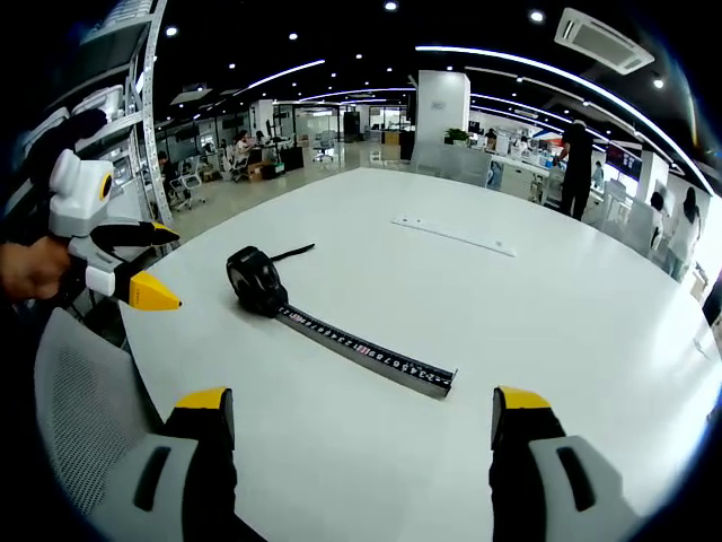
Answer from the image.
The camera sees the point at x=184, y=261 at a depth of 42.7 cm.
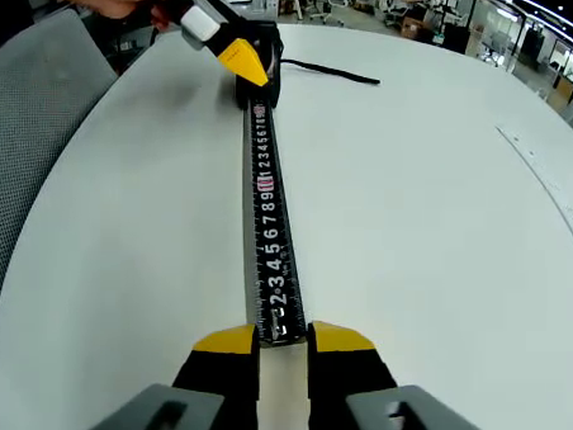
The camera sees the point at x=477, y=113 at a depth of 31.8 cm.
